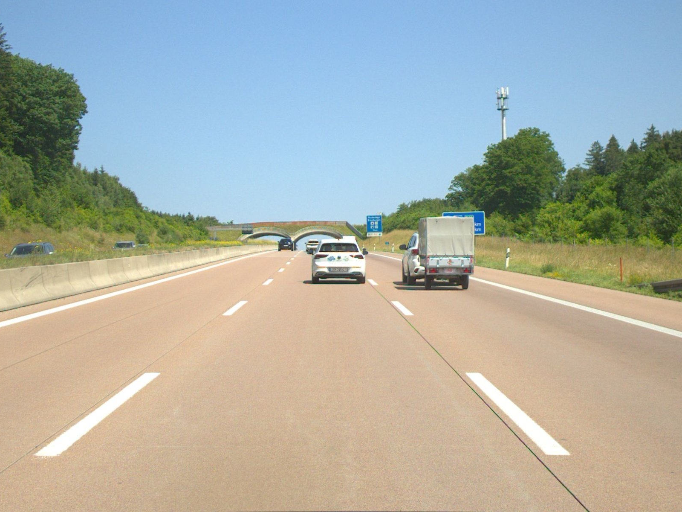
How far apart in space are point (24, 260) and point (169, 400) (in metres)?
19.5

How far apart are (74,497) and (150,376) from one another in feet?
22.0

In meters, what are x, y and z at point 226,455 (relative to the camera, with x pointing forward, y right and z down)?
(9.94, -0.78, 1.35)

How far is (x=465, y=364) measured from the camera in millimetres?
16989

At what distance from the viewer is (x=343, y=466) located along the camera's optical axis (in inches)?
375

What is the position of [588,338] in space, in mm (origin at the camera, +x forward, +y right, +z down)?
(21314, 3620, 1188)

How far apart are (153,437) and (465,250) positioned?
2959 centimetres

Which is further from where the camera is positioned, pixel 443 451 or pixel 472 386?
pixel 472 386

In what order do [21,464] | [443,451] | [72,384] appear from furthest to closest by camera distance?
[72,384], [443,451], [21,464]

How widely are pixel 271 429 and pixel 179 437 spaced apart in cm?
79

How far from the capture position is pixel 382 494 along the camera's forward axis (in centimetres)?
851

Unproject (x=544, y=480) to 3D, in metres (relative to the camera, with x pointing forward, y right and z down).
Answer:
(9.03, 1.26, 1.38)

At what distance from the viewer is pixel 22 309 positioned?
92.5ft

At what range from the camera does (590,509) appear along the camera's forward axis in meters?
8.11

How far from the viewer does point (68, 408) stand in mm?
12596

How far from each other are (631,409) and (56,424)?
4.89 m

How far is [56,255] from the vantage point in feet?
119

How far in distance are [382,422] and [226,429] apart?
1.32 meters

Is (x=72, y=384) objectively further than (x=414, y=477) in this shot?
Yes

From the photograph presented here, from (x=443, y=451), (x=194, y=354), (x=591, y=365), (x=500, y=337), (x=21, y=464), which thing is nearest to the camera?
(x=21, y=464)

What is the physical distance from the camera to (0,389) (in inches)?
553

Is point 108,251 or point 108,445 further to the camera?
point 108,251

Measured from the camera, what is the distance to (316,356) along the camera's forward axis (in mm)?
18038
